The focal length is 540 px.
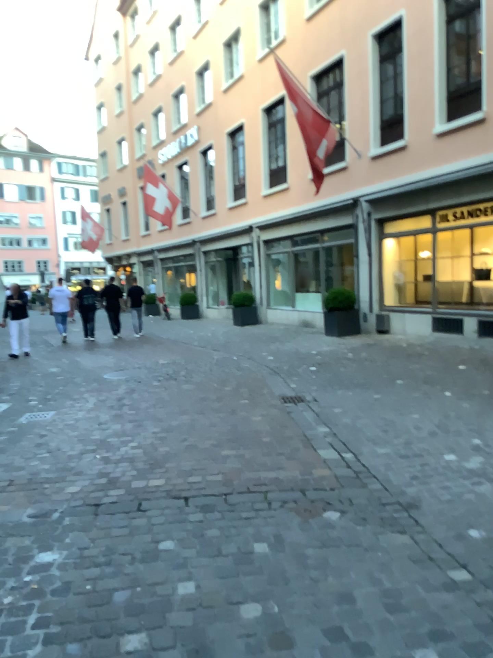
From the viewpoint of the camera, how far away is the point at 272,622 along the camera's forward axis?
2088 mm

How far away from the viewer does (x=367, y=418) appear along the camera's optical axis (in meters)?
4.87

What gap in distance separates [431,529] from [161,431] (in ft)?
8.62

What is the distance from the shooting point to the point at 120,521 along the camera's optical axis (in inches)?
119

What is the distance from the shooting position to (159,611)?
7.07 feet

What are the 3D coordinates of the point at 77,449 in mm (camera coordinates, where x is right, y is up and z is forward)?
(-1391, -1057, 4449)

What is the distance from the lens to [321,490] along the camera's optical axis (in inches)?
134

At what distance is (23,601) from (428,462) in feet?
8.92

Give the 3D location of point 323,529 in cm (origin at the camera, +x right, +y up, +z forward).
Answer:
(42, -111, 288)

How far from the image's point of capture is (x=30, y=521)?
312cm

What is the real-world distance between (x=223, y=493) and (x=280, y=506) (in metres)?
0.40

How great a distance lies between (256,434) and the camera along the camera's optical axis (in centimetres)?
463

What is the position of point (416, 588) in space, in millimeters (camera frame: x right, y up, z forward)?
(731, -1143, 2309)

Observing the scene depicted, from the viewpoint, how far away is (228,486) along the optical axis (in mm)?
3512

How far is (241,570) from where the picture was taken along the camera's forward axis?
96.3 inches
